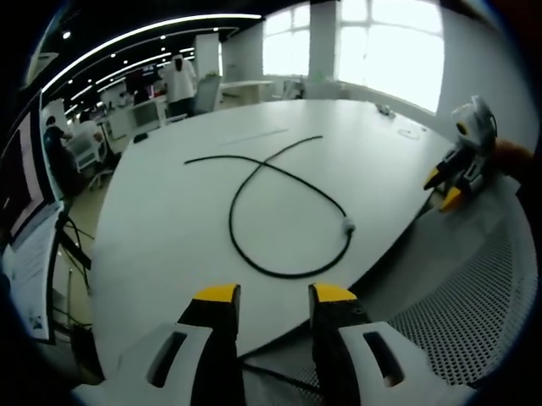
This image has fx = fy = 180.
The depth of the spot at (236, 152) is 54.4 centimetres.
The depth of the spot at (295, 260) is 27.2 centimetres.
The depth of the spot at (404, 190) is 41.3 centimetres.
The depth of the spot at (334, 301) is 8.1 centimetres.
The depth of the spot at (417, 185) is 43.7 centimetres.
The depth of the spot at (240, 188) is 39.9 centimetres.
